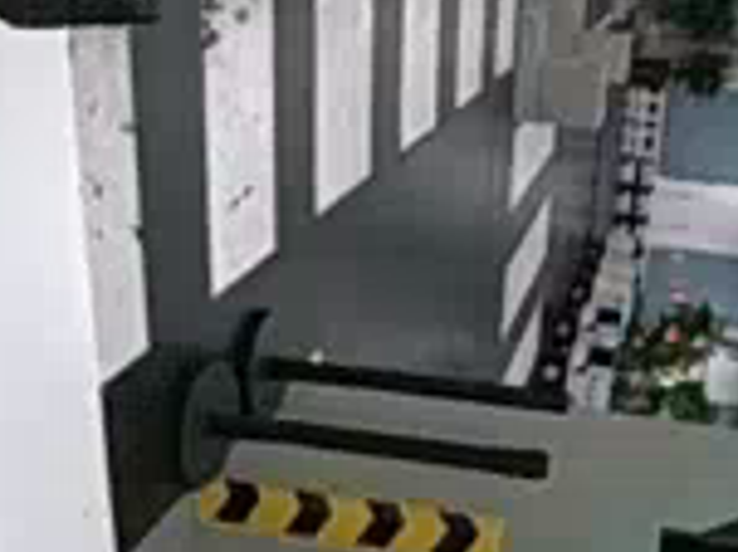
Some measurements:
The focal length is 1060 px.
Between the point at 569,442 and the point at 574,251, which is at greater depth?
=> the point at 574,251
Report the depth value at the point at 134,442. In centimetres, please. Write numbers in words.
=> two hundred forty-seven centimetres
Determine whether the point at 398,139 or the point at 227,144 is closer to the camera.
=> the point at 227,144
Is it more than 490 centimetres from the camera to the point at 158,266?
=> no
